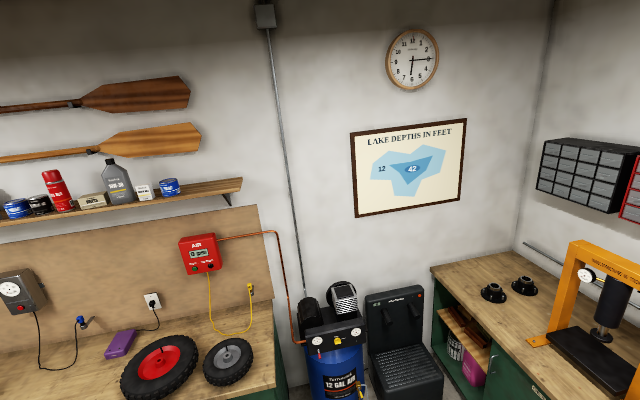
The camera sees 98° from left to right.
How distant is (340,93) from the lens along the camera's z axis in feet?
5.141

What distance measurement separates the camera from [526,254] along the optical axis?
6.796 ft

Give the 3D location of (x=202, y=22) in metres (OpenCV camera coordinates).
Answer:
(-0.560, -0.846, 1.342)

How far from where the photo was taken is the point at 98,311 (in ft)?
5.687

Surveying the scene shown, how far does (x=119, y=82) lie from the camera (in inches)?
53.65

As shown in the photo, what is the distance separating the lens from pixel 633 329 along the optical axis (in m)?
1.445

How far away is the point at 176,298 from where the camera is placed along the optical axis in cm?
180.0

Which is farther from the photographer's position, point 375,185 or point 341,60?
point 375,185

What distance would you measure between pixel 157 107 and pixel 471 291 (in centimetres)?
210.8

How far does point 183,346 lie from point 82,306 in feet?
2.414

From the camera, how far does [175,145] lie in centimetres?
147.0

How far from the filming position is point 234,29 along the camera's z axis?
4.511 feet

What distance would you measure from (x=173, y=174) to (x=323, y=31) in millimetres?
1103

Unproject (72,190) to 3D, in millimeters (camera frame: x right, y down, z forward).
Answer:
(-1306, -50, 1486)

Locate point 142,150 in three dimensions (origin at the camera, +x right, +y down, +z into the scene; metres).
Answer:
(-0.913, -0.255, 1.450)

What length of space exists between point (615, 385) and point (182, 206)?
2.155 meters

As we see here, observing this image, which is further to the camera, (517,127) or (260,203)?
(517,127)

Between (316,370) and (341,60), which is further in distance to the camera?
(316,370)

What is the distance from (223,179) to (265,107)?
467 mm

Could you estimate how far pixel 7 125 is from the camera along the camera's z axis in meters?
1.340

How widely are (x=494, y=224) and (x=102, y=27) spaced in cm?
259.9
